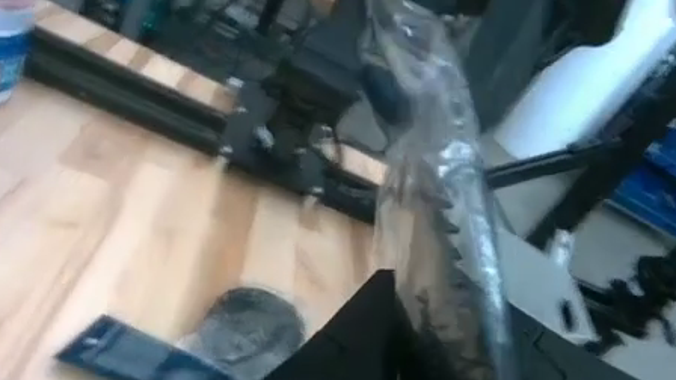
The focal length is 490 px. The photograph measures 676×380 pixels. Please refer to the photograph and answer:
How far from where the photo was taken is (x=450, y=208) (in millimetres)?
68

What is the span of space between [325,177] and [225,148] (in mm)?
120

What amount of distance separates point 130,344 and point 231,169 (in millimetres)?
266

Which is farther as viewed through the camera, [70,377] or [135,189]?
[135,189]

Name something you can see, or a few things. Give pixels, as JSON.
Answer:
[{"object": "packet", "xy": [456, 297]}]

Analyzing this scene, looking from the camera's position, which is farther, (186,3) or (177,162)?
(186,3)

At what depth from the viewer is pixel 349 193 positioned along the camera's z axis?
0.591m

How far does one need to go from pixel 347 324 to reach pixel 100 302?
314 millimetres

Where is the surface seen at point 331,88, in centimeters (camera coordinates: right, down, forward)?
(-0.6, -10.2, 49.5)

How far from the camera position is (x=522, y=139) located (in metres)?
4.732

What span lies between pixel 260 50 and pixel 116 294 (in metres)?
2.486

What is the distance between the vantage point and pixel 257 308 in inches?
15.40

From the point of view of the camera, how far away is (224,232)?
45.8 cm

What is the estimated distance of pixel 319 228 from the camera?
0.538m

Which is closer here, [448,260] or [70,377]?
[448,260]

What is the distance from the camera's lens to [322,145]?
23.37 inches

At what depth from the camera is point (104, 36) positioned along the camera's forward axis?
25.26 inches

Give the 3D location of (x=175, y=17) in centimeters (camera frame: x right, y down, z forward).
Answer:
(-78.6, -84.4, 245.9)
